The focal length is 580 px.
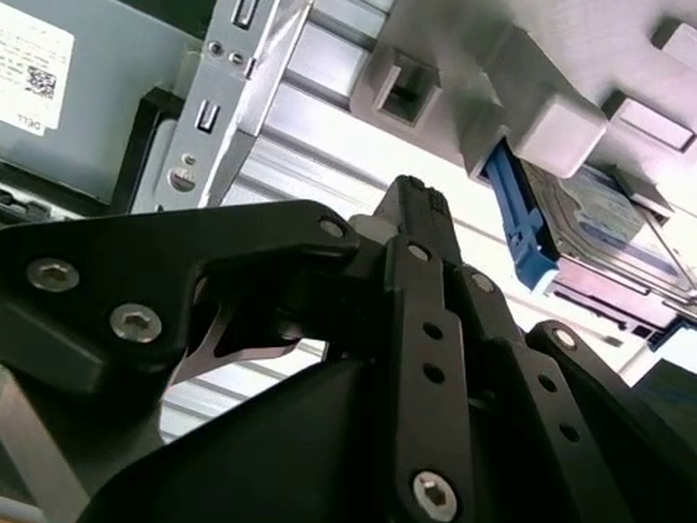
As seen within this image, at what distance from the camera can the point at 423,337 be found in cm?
9.2

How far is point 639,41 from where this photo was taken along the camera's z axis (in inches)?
12.73

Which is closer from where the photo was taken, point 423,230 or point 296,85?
point 423,230

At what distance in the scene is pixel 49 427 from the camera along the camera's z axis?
0.071m

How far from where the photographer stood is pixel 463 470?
0.229 feet

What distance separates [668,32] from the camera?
31.2cm

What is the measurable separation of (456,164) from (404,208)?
0.806 ft

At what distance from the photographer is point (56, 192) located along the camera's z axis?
0.225 m

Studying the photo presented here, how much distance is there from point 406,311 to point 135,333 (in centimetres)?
4.3

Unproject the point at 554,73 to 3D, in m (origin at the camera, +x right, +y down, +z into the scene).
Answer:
(0.089, -0.081, 0.244)

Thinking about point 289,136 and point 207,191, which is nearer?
point 207,191

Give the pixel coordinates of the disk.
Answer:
[608, 230]

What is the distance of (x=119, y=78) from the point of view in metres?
0.204

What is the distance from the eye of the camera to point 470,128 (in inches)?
14.19

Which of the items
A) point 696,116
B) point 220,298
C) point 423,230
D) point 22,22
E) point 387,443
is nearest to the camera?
point 387,443

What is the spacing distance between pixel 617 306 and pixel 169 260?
0.706 ft

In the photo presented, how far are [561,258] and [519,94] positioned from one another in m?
0.079

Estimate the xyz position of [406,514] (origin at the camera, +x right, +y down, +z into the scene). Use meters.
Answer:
(0.006, 0.027, 0.062)
